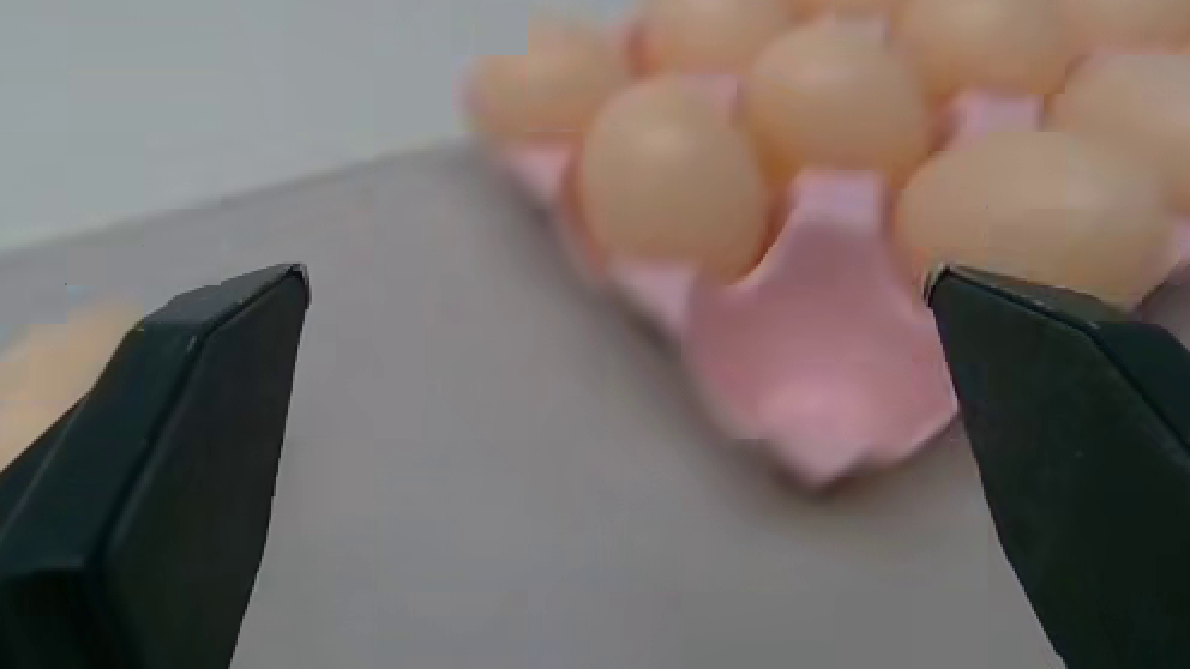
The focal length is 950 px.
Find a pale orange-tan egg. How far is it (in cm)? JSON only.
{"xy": [828, 101], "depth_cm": 20.1}
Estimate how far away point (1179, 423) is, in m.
0.067
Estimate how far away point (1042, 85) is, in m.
0.212
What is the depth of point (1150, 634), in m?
0.067
